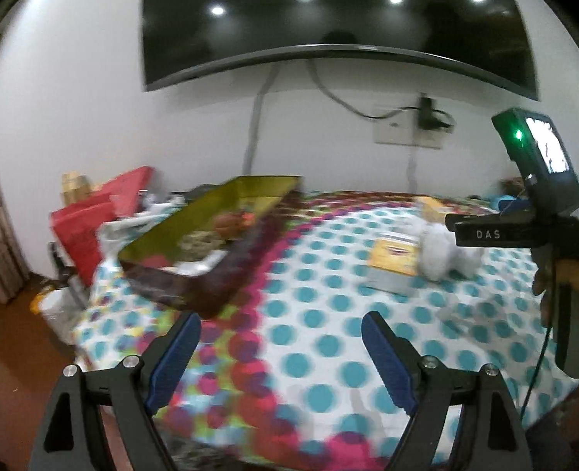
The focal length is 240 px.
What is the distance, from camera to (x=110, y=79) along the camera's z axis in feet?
1.495

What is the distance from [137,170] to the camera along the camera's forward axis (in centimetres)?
55.6

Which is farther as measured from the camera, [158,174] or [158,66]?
[158,174]

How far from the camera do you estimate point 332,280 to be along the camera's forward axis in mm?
263

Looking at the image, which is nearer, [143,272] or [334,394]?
[334,394]

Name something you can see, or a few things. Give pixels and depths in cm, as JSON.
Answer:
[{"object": "yellow flat box", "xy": [393, 257], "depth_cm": 24.3}]

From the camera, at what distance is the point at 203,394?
0.472ft

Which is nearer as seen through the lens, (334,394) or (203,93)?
(334,394)

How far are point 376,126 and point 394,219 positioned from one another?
226mm

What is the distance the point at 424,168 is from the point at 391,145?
3.97 inches

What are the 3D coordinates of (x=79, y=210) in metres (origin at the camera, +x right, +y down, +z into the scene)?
(-0.426, -0.058, 0.343)

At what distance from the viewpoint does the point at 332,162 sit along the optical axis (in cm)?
52.5

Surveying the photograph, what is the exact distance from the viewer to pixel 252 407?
0.445 feet

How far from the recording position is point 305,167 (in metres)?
0.541

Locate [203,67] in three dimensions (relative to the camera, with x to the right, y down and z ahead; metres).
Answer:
(-0.167, -0.338, 0.367)

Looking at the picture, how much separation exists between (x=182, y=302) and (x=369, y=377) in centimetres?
18.5

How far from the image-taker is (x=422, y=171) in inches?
19.43

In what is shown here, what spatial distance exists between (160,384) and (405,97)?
593 millimetres
